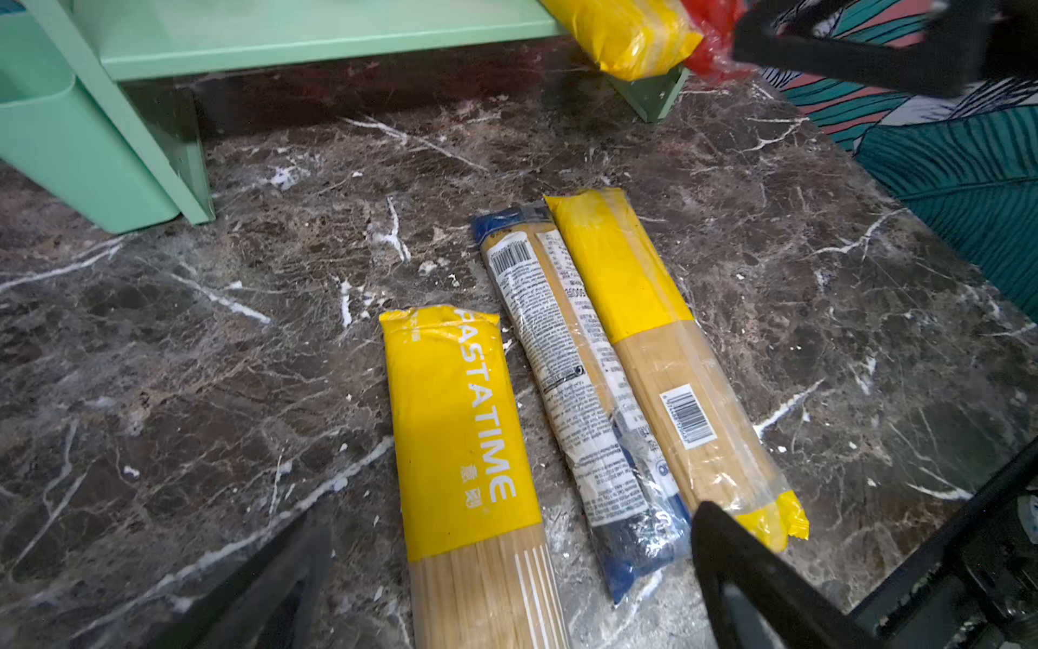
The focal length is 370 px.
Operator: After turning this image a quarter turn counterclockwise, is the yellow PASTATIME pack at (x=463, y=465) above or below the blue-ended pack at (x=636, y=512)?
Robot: below
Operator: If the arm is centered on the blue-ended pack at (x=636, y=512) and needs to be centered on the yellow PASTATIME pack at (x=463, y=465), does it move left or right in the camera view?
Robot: left
